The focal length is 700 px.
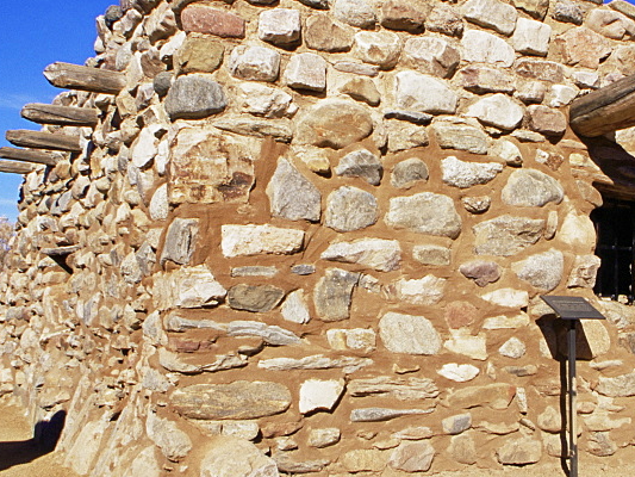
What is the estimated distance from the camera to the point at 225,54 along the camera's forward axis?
3602 mm

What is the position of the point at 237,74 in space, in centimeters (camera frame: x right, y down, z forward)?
(-39, -82, 358)

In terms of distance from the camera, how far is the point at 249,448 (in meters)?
3.32

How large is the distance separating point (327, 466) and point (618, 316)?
194 centimetres

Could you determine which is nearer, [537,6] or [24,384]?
[537,6]

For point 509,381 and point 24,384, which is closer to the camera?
point 509,381

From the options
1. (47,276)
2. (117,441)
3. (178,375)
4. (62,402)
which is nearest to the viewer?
(178,375)

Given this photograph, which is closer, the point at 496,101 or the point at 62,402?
the point at 496,101

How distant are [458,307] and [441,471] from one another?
852 mm

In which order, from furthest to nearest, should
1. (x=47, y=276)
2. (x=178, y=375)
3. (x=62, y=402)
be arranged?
(x=47, y=276) → (x=62, y=402) → (x=178, y=375)

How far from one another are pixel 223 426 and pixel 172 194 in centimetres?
111

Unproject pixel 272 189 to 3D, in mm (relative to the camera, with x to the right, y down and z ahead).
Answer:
(-214, -248, 3546)

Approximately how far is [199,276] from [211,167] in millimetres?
522

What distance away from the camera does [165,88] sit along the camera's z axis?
370 cm

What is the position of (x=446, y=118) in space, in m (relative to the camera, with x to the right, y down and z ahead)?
(0.72, -0.67, 3.84)

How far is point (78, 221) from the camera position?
6.08 m

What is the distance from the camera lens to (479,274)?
3800 mm

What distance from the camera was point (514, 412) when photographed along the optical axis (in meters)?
3.80

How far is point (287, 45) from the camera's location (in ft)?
12.0

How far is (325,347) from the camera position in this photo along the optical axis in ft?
11.6

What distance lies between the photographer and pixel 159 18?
393cm

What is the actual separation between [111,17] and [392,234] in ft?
9.64

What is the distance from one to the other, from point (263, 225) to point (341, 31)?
1.14 metres
